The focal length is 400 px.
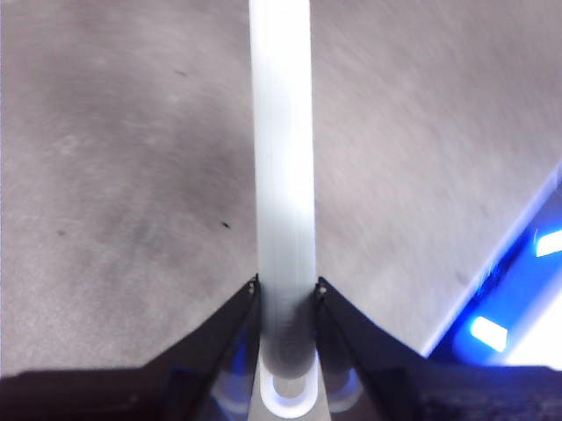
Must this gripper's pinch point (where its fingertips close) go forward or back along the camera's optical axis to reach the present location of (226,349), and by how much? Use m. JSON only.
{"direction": "back", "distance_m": 0.046}

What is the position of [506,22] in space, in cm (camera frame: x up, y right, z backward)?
(13.1, 15.1, -27.6)

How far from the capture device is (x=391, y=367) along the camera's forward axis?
0.08 m

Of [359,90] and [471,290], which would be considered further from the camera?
[359,90]

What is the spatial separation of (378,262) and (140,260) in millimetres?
164

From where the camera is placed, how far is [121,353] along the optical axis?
274mm

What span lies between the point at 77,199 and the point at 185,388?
0.27 metres

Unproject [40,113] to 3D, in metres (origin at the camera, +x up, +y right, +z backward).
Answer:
(0.076, -0.190, -0.309)

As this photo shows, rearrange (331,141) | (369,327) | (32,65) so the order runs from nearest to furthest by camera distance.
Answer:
(369,327) → (331,141) → (32,65)

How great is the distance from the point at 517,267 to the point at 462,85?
4.95 inches

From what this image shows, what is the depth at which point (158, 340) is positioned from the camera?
0.27 metres

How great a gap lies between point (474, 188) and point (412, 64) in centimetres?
9.6

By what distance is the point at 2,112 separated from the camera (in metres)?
0.31

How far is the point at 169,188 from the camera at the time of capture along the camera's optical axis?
28.7 cm

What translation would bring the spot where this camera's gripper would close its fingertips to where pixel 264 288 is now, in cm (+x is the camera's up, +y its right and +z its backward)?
(0.3, -0.7, 1.3)

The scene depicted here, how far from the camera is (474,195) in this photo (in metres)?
0.26

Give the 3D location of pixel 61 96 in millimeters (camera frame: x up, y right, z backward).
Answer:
(88, -174, -309)

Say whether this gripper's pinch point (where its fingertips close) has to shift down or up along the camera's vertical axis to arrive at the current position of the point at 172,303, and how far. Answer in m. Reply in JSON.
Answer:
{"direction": "down", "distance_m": 0.036}

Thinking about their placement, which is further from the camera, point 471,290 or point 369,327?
point 471,290

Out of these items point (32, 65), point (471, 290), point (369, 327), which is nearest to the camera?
point (369, 327)

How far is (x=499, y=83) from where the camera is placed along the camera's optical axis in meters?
0.27

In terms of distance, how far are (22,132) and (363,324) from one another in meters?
0.32

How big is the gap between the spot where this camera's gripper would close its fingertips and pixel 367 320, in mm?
38

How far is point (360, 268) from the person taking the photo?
10.36 inches

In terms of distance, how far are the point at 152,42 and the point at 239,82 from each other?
7.8cm

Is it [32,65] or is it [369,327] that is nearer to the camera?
[369,327]

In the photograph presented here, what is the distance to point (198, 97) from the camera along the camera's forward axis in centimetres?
29.5
